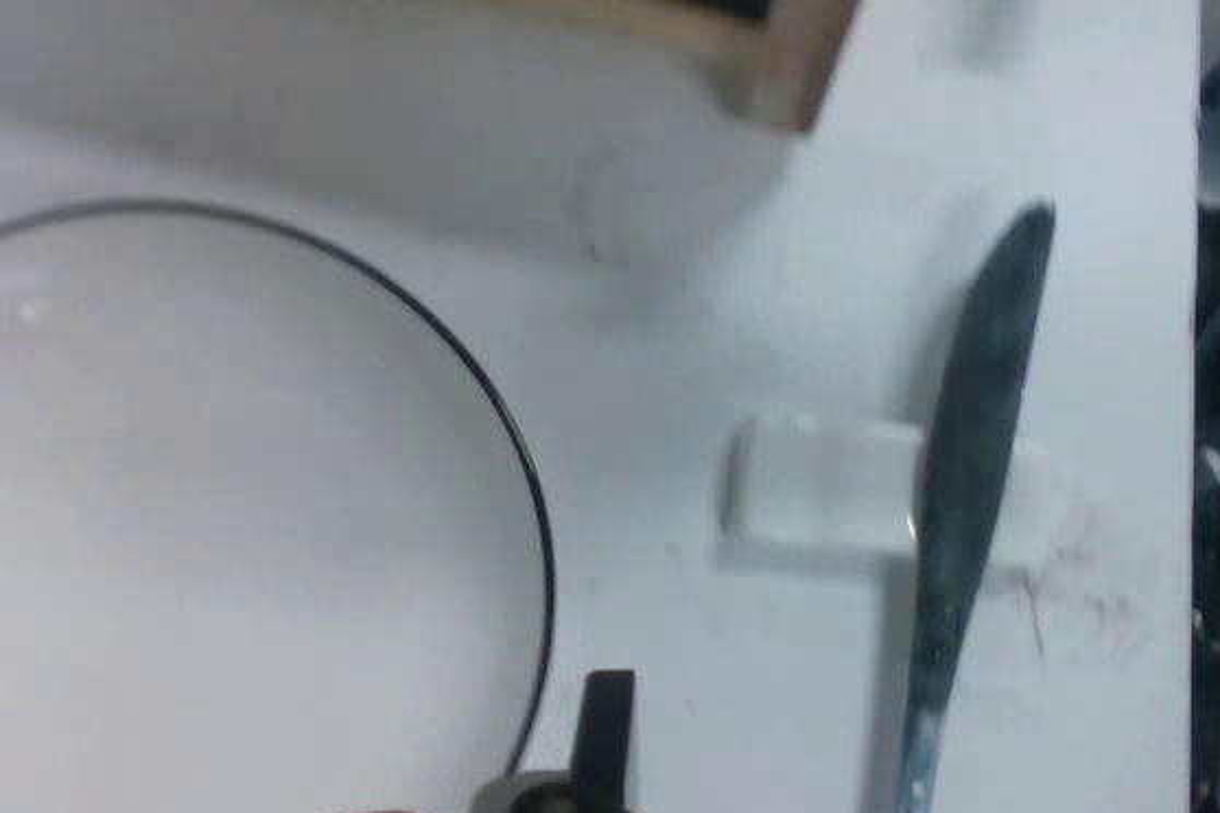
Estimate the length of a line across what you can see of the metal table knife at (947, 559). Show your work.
Real span ≈ 1.5 cm
Endpoints: (919, 554), (985, 567)
Span in the image = √((985 − 919)² + (567 − 554)²) = 67 px
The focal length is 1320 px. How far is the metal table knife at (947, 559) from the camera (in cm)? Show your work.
Depth = focal length × real span / span in the image = 1320 × 1.5 / 67 = 29.6 cm
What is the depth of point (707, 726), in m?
0.306
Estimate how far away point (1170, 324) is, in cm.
32.6
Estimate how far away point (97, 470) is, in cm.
30.4
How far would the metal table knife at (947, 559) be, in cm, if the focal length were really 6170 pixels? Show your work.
Depth = focal length × real span / span in the image = 6170 × 1.5 / 67 = 138.1 cm
